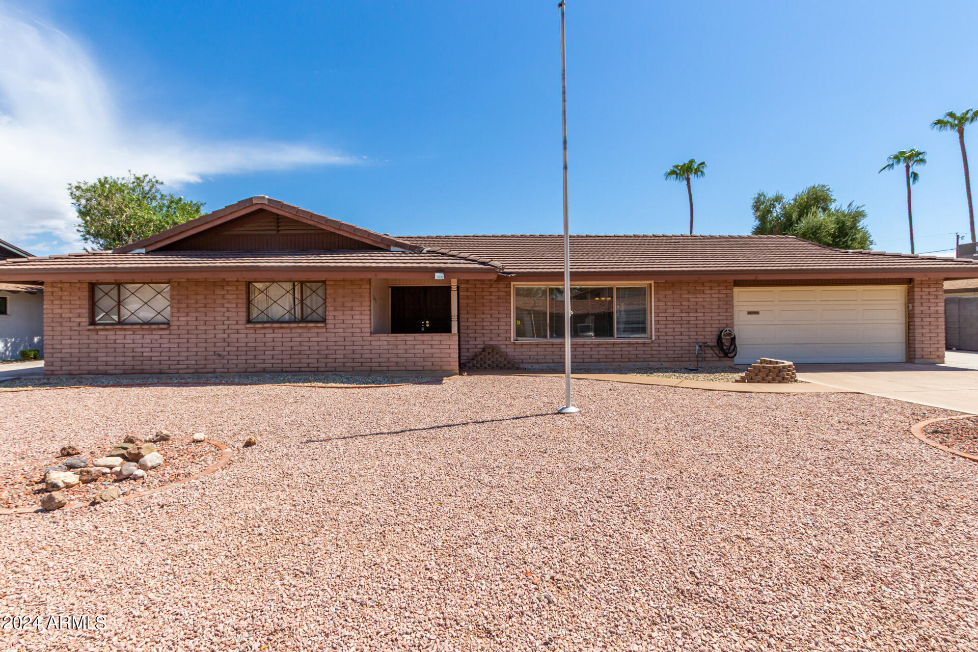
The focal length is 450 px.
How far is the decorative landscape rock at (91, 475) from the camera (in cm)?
400.4
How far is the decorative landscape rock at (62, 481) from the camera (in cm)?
378.5
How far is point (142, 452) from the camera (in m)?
4.500
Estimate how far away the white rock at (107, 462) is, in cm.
425.0
